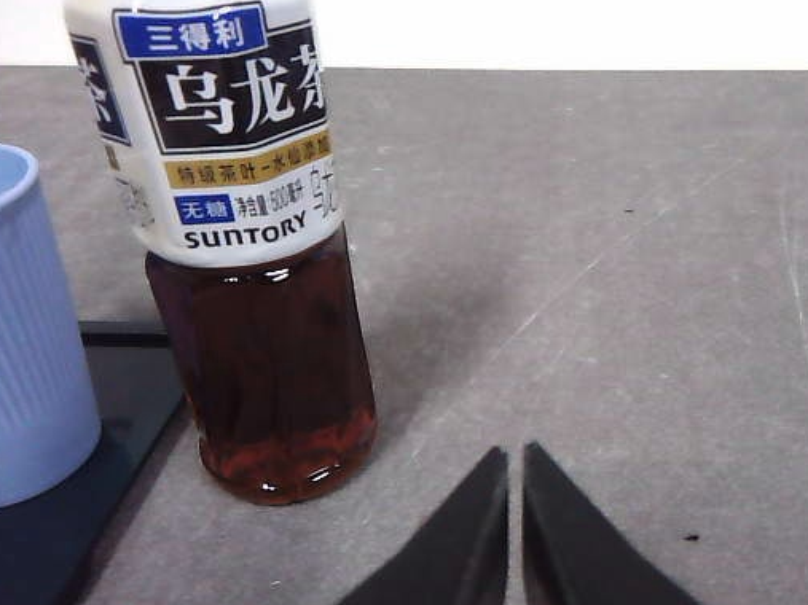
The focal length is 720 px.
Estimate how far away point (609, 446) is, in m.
0.287
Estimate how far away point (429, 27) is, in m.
0.660
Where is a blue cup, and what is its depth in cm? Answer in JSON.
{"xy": [43, 411], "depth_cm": 24.7}
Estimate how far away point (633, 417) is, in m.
0.301
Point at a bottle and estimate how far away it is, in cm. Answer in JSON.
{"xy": [192, 29], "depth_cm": 17.1}
